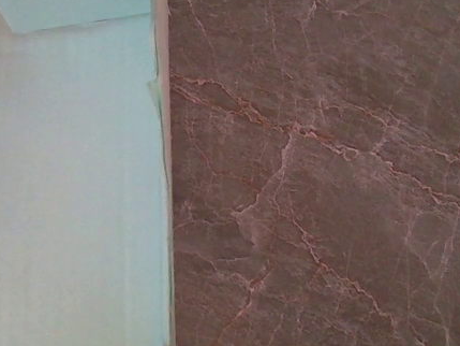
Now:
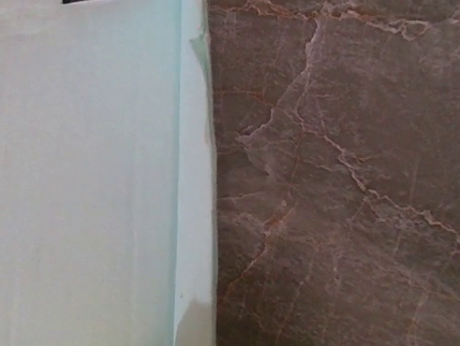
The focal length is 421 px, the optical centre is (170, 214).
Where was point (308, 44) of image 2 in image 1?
[283, 150]
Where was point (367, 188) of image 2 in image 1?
[320, 262]
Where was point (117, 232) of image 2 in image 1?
[135, 280]
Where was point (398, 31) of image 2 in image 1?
[340, 153]
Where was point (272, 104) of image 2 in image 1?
[258, 191]
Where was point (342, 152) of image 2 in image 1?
[304, 233]
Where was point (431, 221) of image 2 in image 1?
[359, 289]
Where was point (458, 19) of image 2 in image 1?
[375, 153]
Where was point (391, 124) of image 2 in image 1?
[336, 217]
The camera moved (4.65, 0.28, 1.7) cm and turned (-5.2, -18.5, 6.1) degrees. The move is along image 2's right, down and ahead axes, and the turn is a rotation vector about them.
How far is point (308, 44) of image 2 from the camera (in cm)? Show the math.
Match in image 1: (283, 150)
Lens distortion: small
With the camera's turn undone = (283, 150) rotated by (5.2, 18.5, -6.1) degrees = (442, 75)
Disparity in x = 442 − 308 = 134 px
Pixels from centre = 442 − 170 = 272 px
Depth = (focal length × move right − pixels from centre × move ahead) / disparity = (421 × 4.65 − 272 × 1.7) / 134 = (1957.65 − 462.4) / 134 = 1495.25 / 134 = 11.2 cm
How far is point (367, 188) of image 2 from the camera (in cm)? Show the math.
Match in image 1: (320, 262)
Lens distortion: small
With the camera's turn undone = (320, 262) rotated by (5.2, 18.5, -6.1) degrees = (502, 201)
Disparity in x = 502 − 367 = 135 px
Pixels from centre = 502 − 170 = 332 px
Depth = (focal length × move right − pixels from centre × move ahead) / disparity = (421 × 4.65 − 332 × 1.7) / 135 = (1957.65 − 564.4) / 135 = 1393.25 / 135 = 10.3 cm
